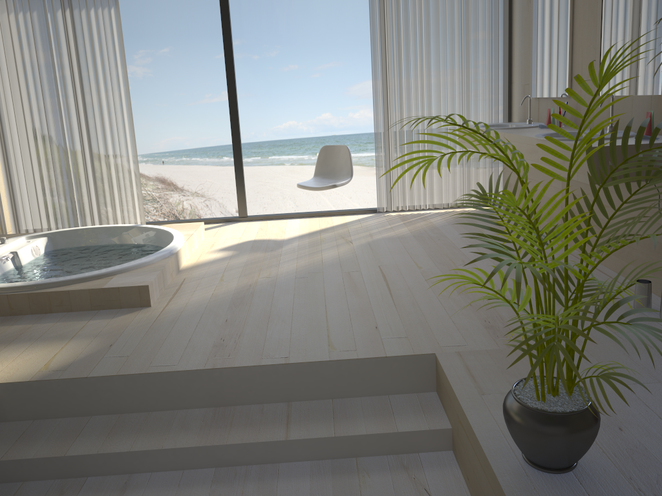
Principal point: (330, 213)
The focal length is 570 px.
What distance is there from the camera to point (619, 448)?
168cm

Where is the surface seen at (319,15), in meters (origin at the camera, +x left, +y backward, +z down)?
(0.29, -14.74, -5.10)

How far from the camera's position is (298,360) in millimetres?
2380

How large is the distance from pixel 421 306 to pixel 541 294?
25.0 inches

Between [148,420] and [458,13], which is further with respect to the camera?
[458,13]

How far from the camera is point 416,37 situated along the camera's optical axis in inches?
193

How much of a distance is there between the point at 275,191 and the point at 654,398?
13.9 meters

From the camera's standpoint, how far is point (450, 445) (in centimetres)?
215

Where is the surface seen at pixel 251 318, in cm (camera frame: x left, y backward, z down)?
(40, -288, 53)

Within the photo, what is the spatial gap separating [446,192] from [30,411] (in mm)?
3765

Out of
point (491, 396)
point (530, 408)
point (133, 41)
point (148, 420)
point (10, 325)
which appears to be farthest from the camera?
point (133, 41)

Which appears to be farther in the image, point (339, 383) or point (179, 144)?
point (179, 144)

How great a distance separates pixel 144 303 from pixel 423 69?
309 cm

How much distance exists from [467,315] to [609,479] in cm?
122

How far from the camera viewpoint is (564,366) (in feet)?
7.20

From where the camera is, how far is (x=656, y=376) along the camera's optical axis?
6.84 ft

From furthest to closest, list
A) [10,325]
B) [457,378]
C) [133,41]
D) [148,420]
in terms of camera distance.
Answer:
[133,41] > [10,325] > [148,420] > [457,378]

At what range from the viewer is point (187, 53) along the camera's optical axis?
1448 cm

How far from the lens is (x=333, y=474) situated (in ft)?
6.73

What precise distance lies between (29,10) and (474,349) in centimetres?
448

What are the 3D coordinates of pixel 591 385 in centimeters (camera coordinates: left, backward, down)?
(-67, -148, 44)

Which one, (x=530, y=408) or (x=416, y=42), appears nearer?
(x=530, y=408)

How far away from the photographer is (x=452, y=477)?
6.56 ft
